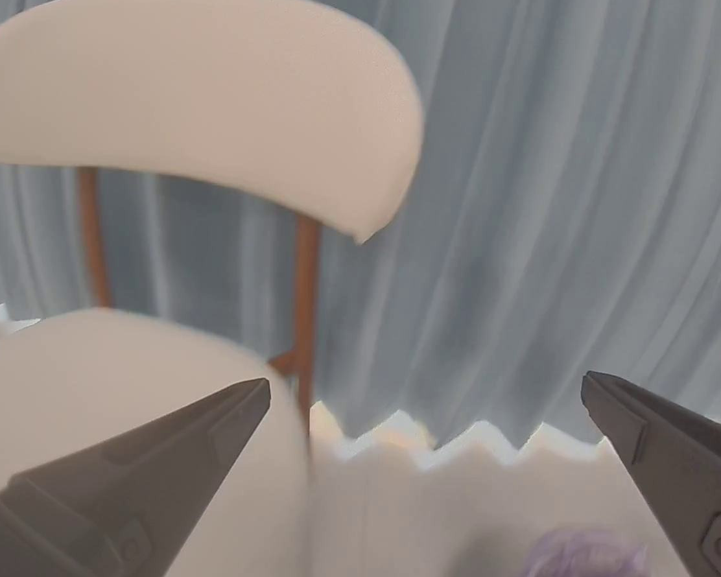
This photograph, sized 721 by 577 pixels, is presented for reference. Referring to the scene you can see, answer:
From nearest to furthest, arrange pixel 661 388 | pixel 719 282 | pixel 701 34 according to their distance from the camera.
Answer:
1. pixel 701 34
2. pixel 719 282
3. pixel 661 388

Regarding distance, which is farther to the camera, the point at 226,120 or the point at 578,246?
the point at 578,246

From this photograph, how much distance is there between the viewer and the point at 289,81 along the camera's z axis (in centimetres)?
23.7

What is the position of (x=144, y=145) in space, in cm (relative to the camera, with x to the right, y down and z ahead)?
(-21.8, -12.8, 28.9)

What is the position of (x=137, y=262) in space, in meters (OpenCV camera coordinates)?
(-0.372, -0.027, 0.521)

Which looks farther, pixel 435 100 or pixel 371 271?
pixel 371 271

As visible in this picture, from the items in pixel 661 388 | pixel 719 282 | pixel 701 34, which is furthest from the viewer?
pixel 661 388

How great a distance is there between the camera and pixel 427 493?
688 millimetres

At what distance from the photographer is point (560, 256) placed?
1.784ft

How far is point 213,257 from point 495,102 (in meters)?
0.485

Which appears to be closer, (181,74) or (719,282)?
(181,74)

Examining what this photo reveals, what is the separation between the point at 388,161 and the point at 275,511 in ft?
0.902

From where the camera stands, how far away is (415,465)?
0.748 m

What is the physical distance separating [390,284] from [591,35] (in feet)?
1.544

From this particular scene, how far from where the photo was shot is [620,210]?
1.475ft

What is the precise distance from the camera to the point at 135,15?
231 millimetres

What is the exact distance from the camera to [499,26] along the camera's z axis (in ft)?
1.090

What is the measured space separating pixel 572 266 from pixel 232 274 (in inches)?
23.12

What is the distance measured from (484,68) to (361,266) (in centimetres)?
33.7

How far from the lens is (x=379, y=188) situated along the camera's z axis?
0.698ft

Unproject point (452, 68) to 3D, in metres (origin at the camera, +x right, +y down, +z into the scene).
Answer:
(0.114, -0.284, 0.365)

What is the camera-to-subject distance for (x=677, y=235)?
467 millimetres

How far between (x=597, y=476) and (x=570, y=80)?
0.917 meters
